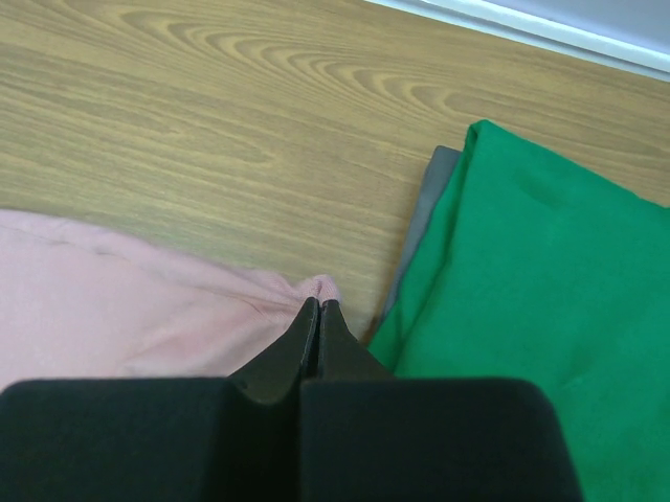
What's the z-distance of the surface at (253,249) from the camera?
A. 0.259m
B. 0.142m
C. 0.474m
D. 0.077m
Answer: A
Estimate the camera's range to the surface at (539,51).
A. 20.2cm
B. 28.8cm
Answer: B
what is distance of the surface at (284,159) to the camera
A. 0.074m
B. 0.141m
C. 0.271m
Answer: C
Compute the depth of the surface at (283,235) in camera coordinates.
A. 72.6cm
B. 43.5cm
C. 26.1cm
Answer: C
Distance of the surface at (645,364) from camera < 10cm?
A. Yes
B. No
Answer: B
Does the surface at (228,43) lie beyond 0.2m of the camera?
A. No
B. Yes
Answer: B
